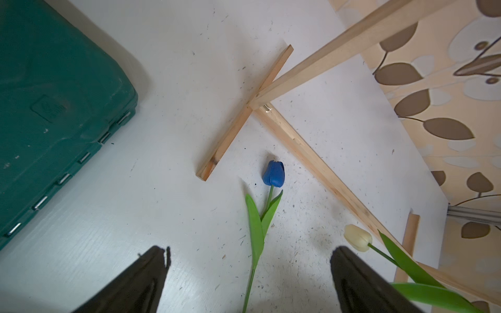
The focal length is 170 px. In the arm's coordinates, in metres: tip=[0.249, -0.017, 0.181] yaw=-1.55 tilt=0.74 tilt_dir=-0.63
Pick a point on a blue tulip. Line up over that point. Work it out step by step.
Blue tulip: at (274, 177)
Where the gripper would land: (190, 206)
Gap right in the picture ≈ 0.121 m
Gap up in the picture ≈ 0.037 m
Picture right, in the arm's axes = (cos(yaw), sin(yaw)) = (cos(-1.55), sin(-1.55)) = (0.021, -1.000)
Picture up, in the arm's axes = (-sin(yaw), cos(yaw)) = (1.000, 0.021)
Move = gap right × picture right + gap up × picture up = 0.121 × (0.021, -1.000) + 0.037 × (1.000, 0.021) = (0.040, -0.120) m
Target = tip + move = (0.249, -0.017) + (0.040, -0.120) = (0.289, -0.137) m
Distance to move = √(0.040² + (-0.120)²) = 0.126 m
Lined up before the move (within 0.02 m)? 0.126 ≥ 0.02, so no
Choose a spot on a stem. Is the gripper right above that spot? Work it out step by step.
Stem: at (369, 245)
Where the gripper would land: (190, 206)
Gap right in the picture ≈ 0.337 m
Gap up in the picture ≈ -0.091 m
Picture right, in the arm's axes = (cos(yaw), sin(yaw)) = (cos(-1.55), sin(-1.55)) = (0.021, -1.000)
Picture up, in the arm's axes = (-sin(yaw), cos(yaw)) = (1.000, 0.021)
Move = gap right × picture right + gap up × picture up = 0.337 × (0.021, -1.000) + (-0.091) × (1.000, 0.021) = (-0.084, -0.339) m
Target = tip + move = (0.249, -0.017) + (-0.084, -0.339) = (0.165, -0.356) m
Distance to move = √((-0.084)² + (-0.339)²) = 0.349 m
Lined up (within 0.02 m)? 0.349 ≥ 0.02, so no
